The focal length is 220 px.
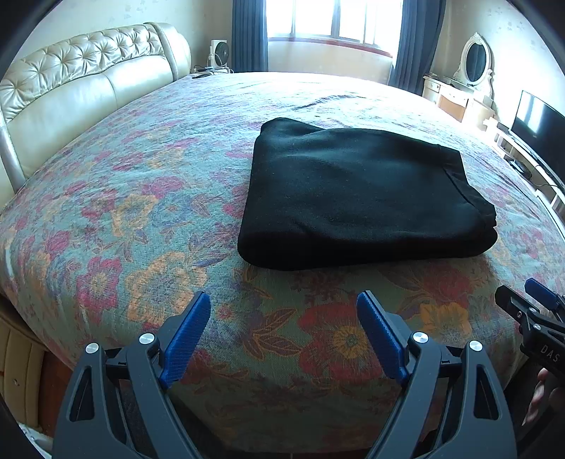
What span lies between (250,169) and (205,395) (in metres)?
0.254

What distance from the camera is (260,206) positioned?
16.6 centimetres

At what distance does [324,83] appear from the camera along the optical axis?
88.2cm

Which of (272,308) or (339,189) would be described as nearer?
(272,308)

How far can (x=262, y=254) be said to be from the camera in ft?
0.508

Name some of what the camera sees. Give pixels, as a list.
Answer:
- flat black television screen [540,123]
- bright window [331,17]

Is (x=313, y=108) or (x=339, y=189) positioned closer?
(x=339, y=189)

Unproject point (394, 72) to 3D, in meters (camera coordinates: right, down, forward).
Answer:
(1.552, -2.279, 2.083)

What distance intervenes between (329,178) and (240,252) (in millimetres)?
103

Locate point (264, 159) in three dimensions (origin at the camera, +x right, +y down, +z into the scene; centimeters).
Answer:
(-2.0, -8.0, 21.5)

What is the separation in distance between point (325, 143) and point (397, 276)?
166 mm

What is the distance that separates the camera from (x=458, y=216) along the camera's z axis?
0.173 metres

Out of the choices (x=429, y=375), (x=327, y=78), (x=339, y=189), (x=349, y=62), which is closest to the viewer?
(x=429, y=375)

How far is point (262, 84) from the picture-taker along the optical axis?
0.789 m

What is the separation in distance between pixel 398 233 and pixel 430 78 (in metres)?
3.286

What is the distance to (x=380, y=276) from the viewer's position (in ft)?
0.554

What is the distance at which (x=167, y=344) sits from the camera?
0.220 feet

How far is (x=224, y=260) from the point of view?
176 mm
